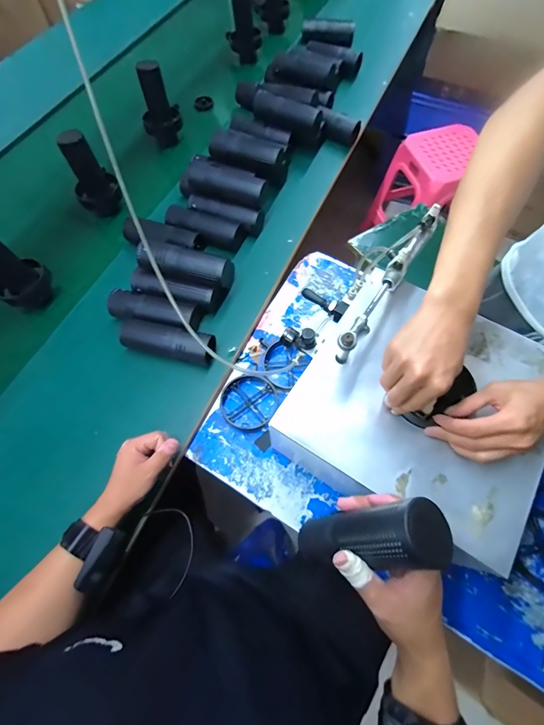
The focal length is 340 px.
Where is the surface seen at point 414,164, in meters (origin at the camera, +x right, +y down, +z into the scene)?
(0.562, -0.783, 1.331)

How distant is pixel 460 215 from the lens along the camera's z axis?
37.0 cm

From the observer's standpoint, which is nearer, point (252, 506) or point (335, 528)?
point (335, 528)

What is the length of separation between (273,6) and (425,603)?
164.7cm

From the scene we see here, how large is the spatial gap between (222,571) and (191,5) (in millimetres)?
1957

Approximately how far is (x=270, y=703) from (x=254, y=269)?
0.649 m

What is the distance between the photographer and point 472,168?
0.377 metres

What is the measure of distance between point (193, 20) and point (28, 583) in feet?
6.367

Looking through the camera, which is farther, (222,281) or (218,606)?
(222,281)

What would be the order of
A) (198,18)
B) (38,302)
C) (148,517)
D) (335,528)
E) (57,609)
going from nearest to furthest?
(335,528) → (57,609) → (148,517) → (38,302) → (198,18)

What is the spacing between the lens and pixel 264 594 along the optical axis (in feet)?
1.566

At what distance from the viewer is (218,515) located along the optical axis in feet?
3.760

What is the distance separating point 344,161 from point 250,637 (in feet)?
3.241

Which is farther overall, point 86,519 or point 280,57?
point 280,57

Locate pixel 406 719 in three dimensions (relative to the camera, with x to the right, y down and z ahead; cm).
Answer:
(11.2, 29.9, 28.2)

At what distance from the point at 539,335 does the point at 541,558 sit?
1.191 feet

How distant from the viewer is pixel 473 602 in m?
0.479

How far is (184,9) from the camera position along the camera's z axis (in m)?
1.335

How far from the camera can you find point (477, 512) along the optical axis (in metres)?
0.381

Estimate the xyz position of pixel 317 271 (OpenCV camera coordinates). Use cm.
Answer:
(9.7, -19.6, 72.6)

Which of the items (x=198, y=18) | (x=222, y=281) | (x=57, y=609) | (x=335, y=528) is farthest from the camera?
(x=198, y=18)

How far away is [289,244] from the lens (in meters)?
0.746

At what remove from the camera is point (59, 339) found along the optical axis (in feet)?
2.091
